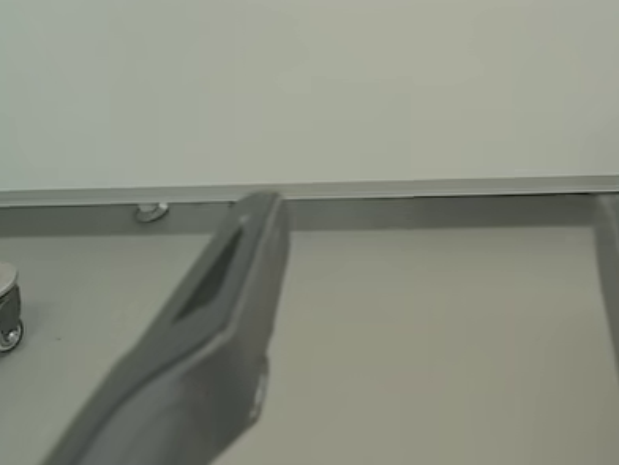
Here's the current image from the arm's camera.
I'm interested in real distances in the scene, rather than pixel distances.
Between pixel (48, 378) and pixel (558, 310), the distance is 46.5 centimeters.
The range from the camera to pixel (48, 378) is 74.8 centimeters.
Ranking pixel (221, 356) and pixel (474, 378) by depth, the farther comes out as pixel (474, 378).
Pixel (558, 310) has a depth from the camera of 69.5 centimeters.
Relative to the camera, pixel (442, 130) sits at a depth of 70.2 centimeters.
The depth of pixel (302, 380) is 69.1 centimeters.
